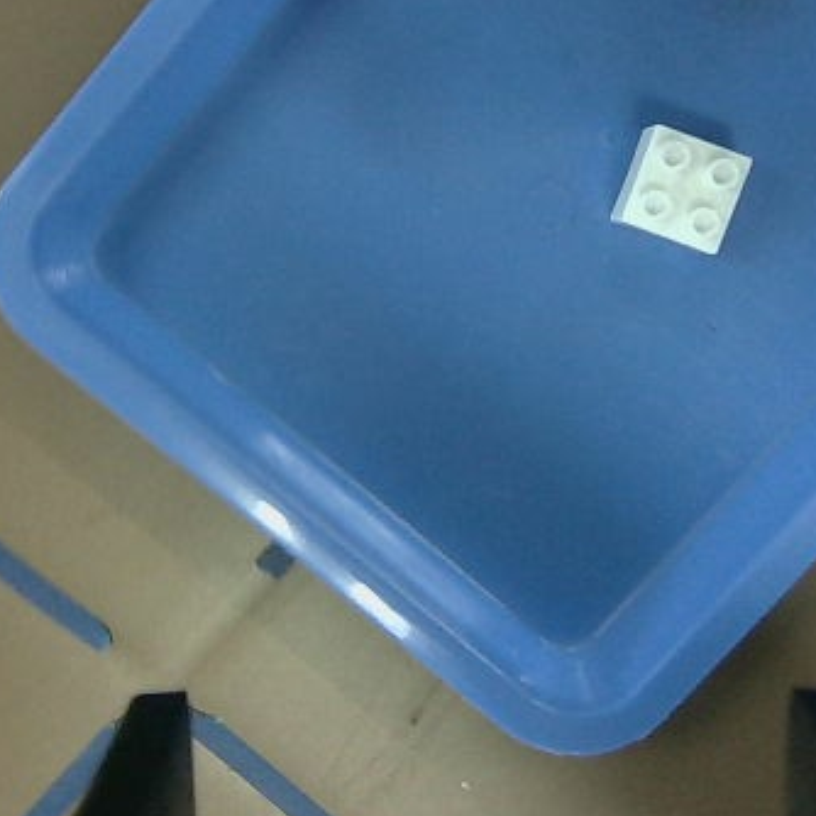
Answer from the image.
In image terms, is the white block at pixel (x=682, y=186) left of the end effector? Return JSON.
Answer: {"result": false}
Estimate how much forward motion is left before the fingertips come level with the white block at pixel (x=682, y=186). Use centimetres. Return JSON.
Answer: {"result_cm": 20.0}
